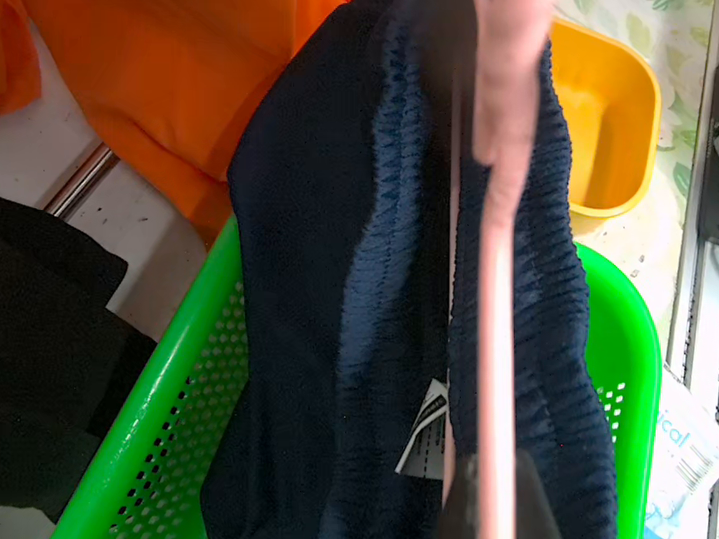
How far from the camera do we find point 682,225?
1.450 feet

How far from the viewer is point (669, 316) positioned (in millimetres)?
420

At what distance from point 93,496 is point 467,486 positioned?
26.7 centimetres

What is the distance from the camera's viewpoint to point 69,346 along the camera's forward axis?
31.5 centimetres

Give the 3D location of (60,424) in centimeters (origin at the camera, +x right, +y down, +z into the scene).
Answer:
(-11.7, 5.6, 28.3)

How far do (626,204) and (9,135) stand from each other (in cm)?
46.1

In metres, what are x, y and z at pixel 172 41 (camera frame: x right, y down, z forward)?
(-0.110, -0.132, 0.364)

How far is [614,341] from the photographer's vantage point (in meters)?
0.334

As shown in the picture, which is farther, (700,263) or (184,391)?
(700,263)

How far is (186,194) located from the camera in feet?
1.381

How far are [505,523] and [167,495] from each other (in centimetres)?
31.5

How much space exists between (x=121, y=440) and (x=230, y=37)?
0.654 feet

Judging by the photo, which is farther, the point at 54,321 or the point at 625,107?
the point at 625,107

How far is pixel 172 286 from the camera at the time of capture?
0.444 meters

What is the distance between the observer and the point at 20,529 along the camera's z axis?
40.3 centimetres

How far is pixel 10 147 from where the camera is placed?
0.481 metres

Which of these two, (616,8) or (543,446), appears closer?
(543,446)

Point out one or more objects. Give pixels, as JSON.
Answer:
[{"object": "pink hanger", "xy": [497, 338]}]
